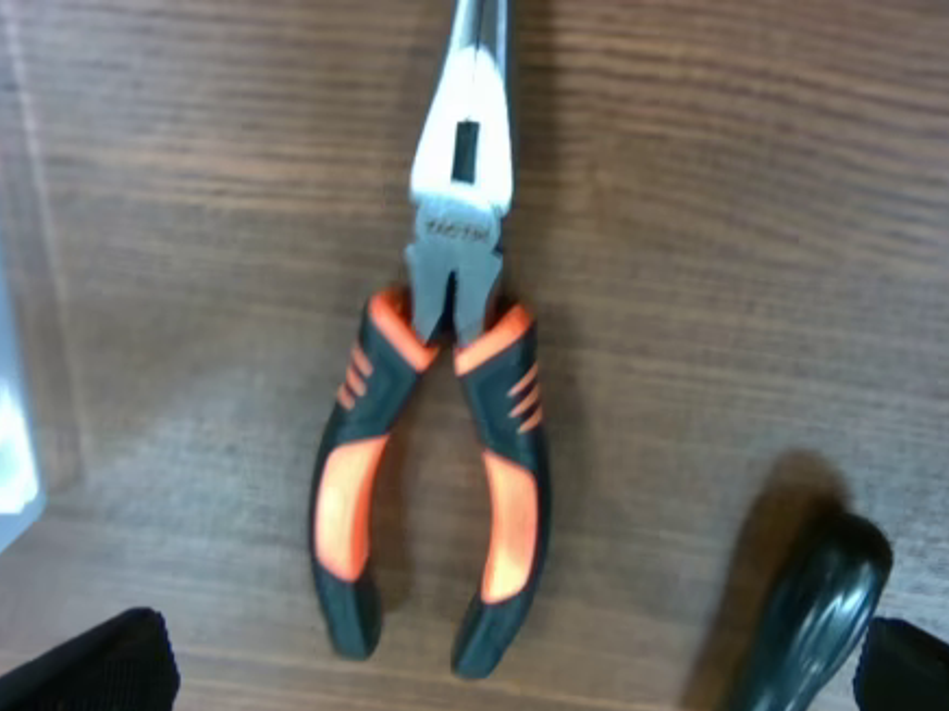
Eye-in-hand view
Operator: fingers -> the pliers at x=449, y=305: lateral, vertical, depth? Round it.
Robot: 1 cm to the left, then 3 cm up, then 6 cm forward.
